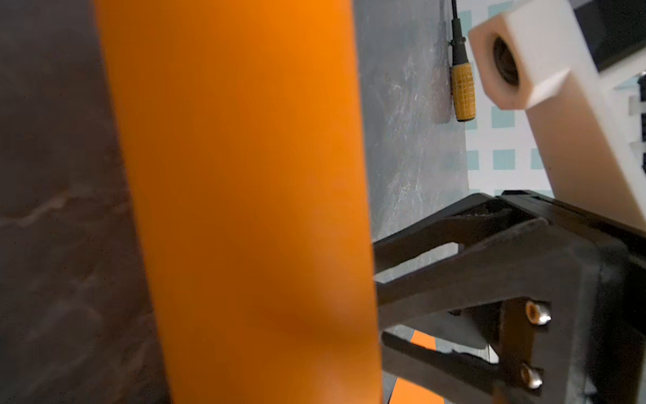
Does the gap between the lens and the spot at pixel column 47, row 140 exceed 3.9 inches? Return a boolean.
False
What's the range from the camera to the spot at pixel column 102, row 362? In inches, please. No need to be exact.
It's 3 inches away.
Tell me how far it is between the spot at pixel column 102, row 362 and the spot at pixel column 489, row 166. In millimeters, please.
About 558 millimeters, straight-line.
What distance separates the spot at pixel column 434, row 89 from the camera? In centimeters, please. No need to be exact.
Looks like 33 centimeters.
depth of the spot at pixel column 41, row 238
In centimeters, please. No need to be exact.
It's roughly 7 centimeters from the lens.
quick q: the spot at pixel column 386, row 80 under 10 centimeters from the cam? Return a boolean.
False
